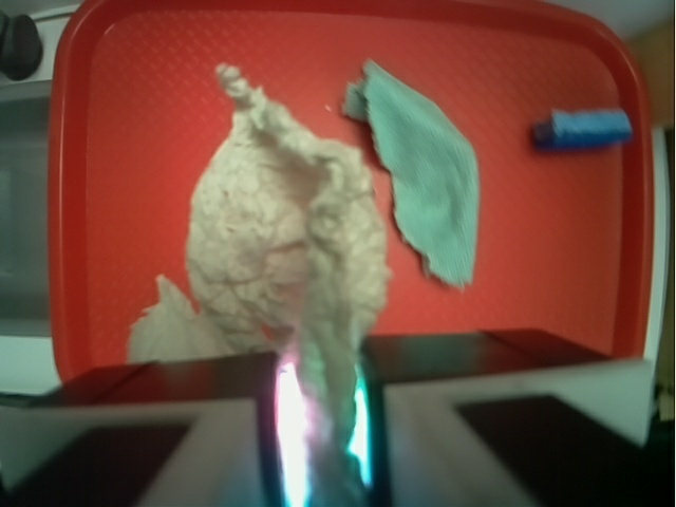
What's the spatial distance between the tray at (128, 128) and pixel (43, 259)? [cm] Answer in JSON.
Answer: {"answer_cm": 10.4}
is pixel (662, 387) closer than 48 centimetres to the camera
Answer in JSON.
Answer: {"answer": true}
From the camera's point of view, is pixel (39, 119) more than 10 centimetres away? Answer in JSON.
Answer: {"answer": true}
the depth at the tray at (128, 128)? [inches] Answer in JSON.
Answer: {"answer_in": 8.4}
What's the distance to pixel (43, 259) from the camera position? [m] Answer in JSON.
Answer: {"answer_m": 0.220}
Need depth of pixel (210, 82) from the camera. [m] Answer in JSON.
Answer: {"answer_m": 0.213}
